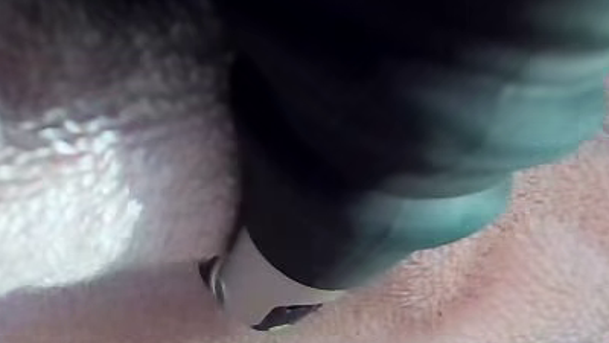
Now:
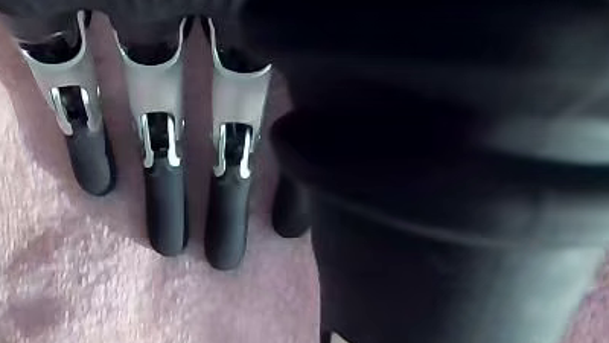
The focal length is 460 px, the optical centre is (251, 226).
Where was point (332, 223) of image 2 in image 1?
on the gripper
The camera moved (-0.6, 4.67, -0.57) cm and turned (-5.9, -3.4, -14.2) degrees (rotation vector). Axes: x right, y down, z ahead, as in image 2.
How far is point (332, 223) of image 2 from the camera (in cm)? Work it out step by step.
Same point in image 1: it moves with the camera, so can't triangulate
Depth by eye ≈ 5.8 cm
